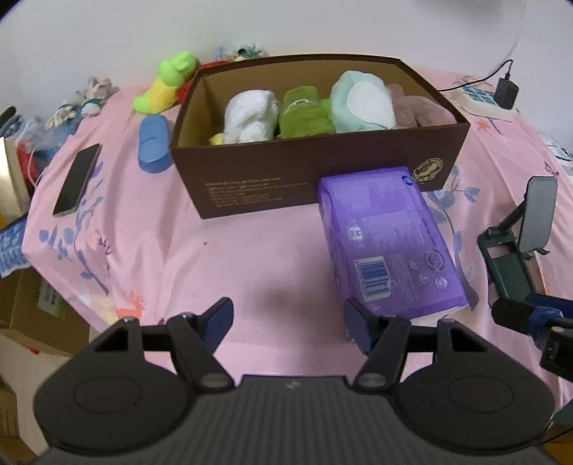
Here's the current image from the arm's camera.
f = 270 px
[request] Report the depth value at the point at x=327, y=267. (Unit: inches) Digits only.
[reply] 10.8
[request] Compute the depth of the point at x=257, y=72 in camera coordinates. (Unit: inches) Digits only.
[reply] 13.6
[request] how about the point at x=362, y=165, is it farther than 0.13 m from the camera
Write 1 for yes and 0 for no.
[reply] 1
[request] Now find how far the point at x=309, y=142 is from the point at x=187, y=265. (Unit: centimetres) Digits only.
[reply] 18.2
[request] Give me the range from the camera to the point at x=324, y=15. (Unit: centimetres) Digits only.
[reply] 46.1
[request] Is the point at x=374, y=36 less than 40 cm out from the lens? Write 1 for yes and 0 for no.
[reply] 0
